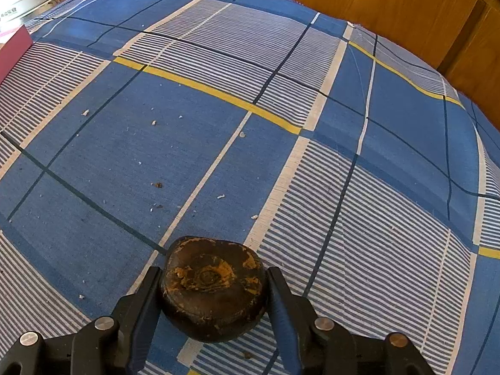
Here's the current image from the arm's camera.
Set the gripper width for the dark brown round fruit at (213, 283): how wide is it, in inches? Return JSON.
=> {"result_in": 1.8}
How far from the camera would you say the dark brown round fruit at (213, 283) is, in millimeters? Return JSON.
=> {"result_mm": 102}
